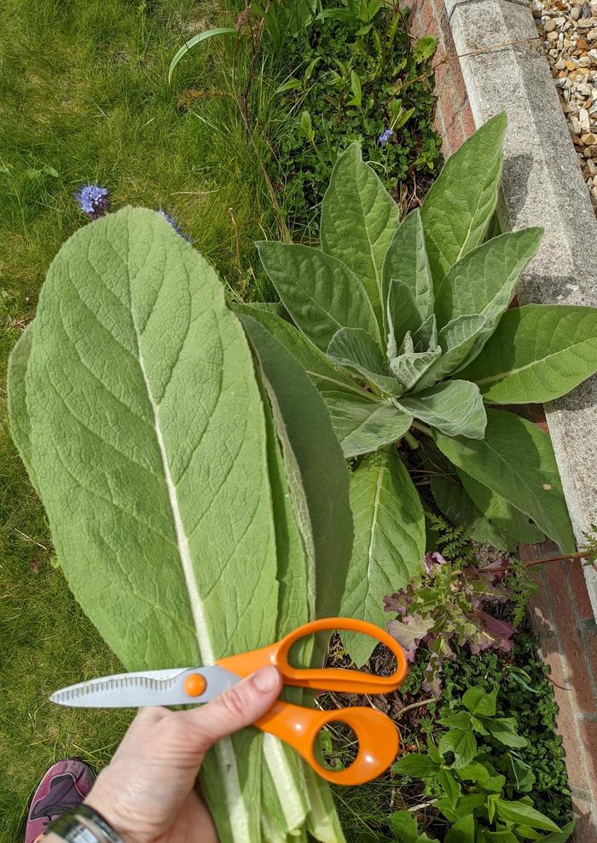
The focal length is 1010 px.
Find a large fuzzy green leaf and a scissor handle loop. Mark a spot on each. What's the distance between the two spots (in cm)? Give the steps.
Large fuzzy green leaf: pixel (156, 460), depth ≈ 58.1 cm
Scissor handle loop: pixel (323, 674), depth ≈ 60.7 cm
Offset across the image ≈ 16.2 cm
Depth offset = 60.7 − 58.1 = 2.6 cm
Distance = √(offset across the image² + depth offset²) = √(16.2² + 2.6²) = 16.4 cm
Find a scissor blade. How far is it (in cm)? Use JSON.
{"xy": [145, 689], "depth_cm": 59.4}
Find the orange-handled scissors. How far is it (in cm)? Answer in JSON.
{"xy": [281, 713], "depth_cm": 59.6}
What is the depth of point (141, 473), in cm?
57.6
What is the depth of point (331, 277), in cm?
91.0
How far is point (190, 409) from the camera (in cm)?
58.1
